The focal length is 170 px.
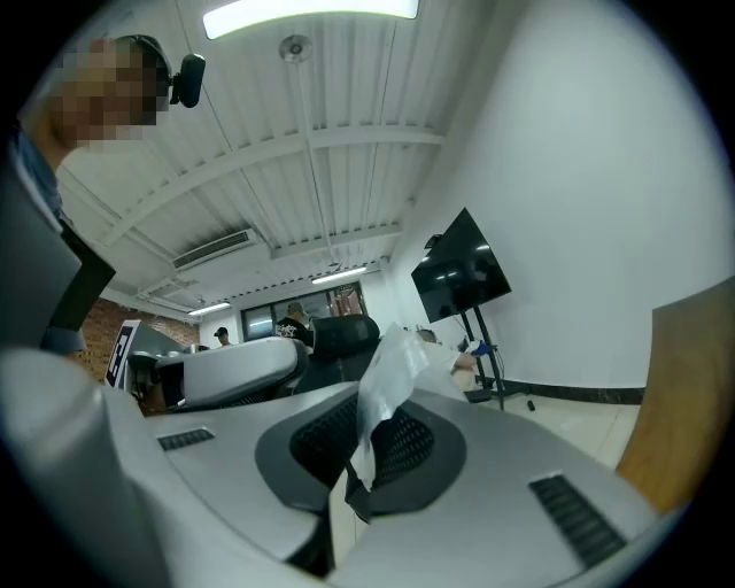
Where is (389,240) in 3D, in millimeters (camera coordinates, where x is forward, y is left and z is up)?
(3399, -457, 1034)

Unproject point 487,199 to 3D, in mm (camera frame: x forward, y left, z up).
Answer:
(1195, -1022, 787)

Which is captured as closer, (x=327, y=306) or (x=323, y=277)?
(x=323, y=277)

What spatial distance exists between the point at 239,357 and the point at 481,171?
1.82 meters

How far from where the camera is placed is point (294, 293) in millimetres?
3944

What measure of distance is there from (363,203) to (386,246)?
138.0cm

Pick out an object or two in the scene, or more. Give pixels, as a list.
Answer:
- plastic bag (388, 369)

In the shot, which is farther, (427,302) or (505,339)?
(427,302)

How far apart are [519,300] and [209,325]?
5880mm

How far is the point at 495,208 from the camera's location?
114.8cm

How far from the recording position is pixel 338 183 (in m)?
1.87

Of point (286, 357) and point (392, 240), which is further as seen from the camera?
point (392, 240)

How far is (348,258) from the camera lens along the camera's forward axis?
144.48 inches

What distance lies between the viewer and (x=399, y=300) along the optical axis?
157.59 inches

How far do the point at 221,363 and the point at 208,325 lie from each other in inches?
211.67

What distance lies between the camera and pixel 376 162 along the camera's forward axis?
5.634 ft

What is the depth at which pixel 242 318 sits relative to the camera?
3.81 meters

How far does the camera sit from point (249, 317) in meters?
3.84
